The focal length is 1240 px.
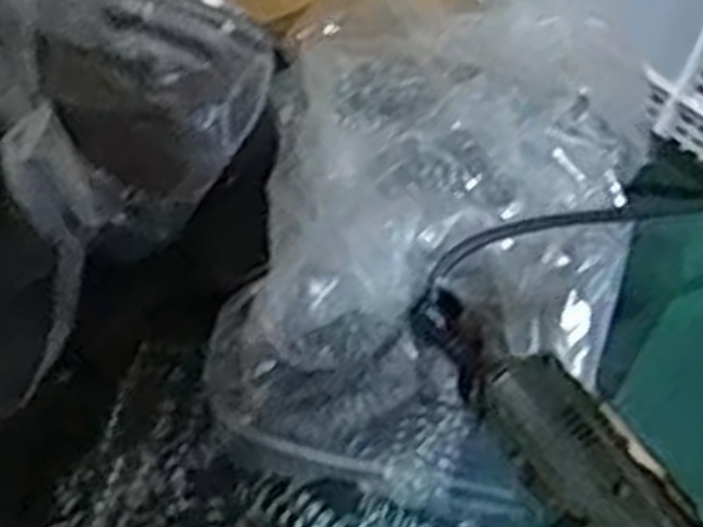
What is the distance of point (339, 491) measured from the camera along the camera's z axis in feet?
1.63

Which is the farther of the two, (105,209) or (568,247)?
(568,247)

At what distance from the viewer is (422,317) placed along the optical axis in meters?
0.50

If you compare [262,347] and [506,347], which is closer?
[262,347]

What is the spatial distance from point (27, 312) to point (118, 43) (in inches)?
4.65

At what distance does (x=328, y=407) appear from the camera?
48.7cm

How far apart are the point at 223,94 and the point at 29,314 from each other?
0.403 feet

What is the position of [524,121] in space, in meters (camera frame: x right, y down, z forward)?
(0.073, -0.060, 0.532)

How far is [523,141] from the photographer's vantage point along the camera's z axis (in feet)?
1.73

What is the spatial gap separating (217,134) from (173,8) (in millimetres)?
56

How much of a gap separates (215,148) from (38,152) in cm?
7.4

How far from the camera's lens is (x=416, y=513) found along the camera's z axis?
19.40 inches

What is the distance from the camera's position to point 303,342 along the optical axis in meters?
0.48

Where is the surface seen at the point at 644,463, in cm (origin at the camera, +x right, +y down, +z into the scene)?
(11.2, 7.6, 49.5)

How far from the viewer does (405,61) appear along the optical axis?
0.54 m

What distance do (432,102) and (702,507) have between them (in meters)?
0.20

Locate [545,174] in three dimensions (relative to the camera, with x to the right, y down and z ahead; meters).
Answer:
(0.080, -0.037, 0.527)

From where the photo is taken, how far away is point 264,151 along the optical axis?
20.81 inches

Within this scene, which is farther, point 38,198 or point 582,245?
point 582,245

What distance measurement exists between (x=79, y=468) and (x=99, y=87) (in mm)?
150

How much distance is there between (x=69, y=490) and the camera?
0.48 meters
